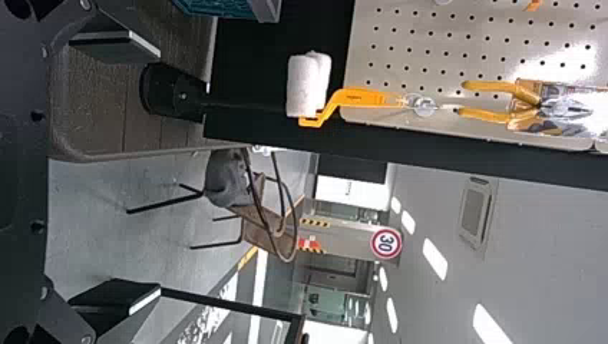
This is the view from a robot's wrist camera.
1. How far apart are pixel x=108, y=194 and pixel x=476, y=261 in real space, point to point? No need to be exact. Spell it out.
Two hundred ninety-six centimetres
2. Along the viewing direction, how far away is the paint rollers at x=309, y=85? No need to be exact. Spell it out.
Forty-two centimetres
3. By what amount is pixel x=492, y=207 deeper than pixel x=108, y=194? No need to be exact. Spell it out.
One hundred forty-one centimetres
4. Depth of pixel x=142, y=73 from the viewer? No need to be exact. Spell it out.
Forty-three centimetres
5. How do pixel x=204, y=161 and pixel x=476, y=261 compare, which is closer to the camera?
Pixel x=204, y=161
